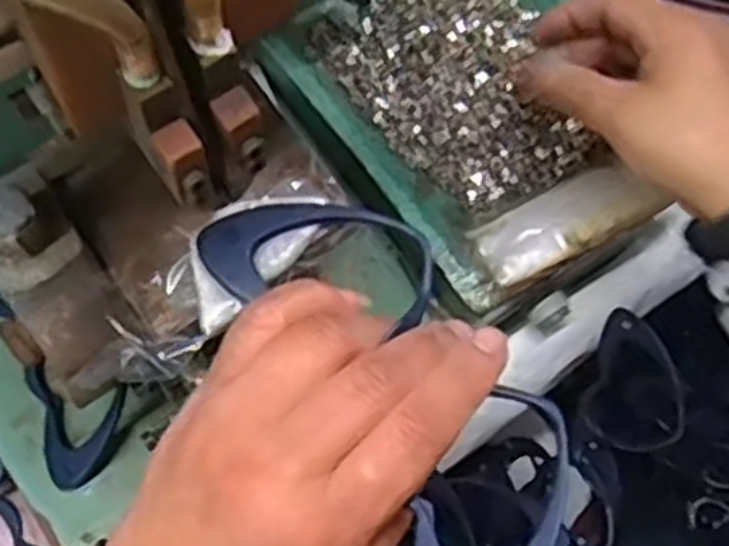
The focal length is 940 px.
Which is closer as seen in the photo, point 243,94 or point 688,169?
point 243,94

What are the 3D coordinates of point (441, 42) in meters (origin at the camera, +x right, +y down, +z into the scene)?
(0.038, -0.114, 0.471)

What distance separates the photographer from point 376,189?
452 mm

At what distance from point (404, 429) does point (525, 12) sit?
0.31 meters

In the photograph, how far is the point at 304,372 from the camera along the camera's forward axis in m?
0.27

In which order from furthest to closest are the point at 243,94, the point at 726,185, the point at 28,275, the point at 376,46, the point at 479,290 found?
1. the point at 376,46
2. the point at 479,290
3. the point at 726,185
4. the point at 28,275
5. the point at 243,94

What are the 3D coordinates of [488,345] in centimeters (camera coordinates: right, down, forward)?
(3.6, 2.1, 27.4)

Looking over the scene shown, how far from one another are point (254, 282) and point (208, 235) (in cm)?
2.1

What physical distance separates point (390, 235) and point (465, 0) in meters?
0.13

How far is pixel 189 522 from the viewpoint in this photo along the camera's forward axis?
265 millimetres

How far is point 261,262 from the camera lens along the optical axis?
0.994 feet

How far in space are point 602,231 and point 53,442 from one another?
10.61 inches

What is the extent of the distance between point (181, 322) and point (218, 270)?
2.1cm

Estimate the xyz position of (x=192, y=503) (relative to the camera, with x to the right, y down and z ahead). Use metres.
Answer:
(-0.049, 0.065, 0.264)

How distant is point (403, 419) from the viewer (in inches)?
10.04

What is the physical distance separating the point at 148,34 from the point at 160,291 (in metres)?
0.11

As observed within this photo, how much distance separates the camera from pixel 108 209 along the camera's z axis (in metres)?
0.32

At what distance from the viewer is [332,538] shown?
0.25 m

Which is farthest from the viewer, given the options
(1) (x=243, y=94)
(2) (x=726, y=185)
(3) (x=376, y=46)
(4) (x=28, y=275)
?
(3) (x=376, y=46)

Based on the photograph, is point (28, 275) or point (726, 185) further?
point (726, 185)

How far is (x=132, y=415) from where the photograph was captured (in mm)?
428

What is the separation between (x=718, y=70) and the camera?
0.38 meters

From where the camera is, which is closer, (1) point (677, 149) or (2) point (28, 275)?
(2) point (28, 275)
